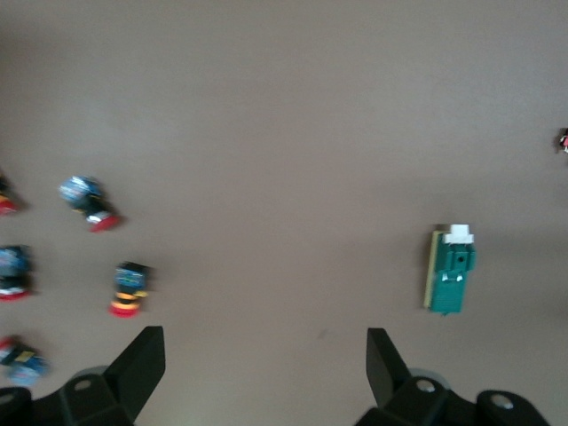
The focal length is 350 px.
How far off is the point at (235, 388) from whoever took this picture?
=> 55.9 cm
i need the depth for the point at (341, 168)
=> 49.7 cm
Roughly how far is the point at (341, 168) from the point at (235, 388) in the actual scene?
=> 39.1 cm
